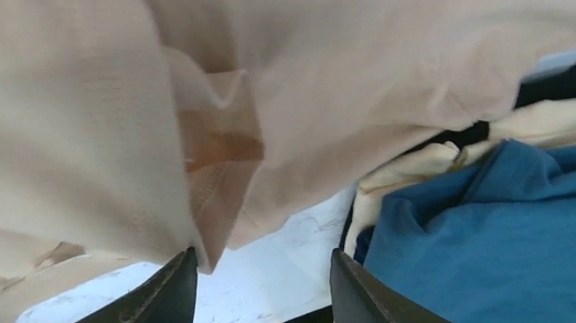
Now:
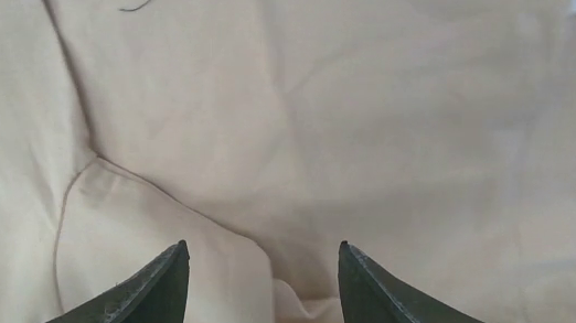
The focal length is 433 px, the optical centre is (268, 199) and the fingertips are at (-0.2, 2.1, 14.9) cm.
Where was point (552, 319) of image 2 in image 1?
[471, 81]
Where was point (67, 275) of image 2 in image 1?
out of view
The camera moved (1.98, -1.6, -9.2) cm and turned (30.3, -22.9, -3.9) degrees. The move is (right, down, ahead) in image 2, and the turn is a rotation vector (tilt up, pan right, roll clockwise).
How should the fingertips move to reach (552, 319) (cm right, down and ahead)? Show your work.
Same point in image 1: (471, 81)
Lens distortion: small
Without the rotation = (471, 81) rotated by (-30.3, 22.9, 3.9) degrees = (756, 346)
Parallax in x = 756 - 552 = 204 px
Pixels from centre = 756 - 268 = 488 px
Depth = (focal length * move right - pixels from centre * move ahead) / parallax = (433 * 1.98 - 488 * (-9.2)) / 204 = (857.34 - (-4489.6)) / 204 = 5346.94 / 204 = 26.2 cm
Right of the camera: about 17.4 cm
Down from the camera: about 7.4 cm
Offset = (right, down, depth) - fingertips = (17.4, 7.4, 26.2) - (-0.2, 2.1, 14.9) = (17.6, 5.3, 11.3) cm
Between the fingers? no
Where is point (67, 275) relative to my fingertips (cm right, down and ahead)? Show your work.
Same point in image 1: out of view, so can't triangulate
Depth: about 24.5 cm
Right of the camera = (x - centre x) * depth / focal length = (67 - 268) * 24.5 / 433 = -11.4 cm
Down from the camera = (y - centre y) * depth / focal length = (275 - 199) * 24.5 / 433 = 4.3 cm
Offset = (right, down, depth) - fingertips = (-11.4, 4.3, 24.5) - (-0.2, 2.1, 14.9) = (-11.2, 2.2, 9.6) cm
Between the fingers? no
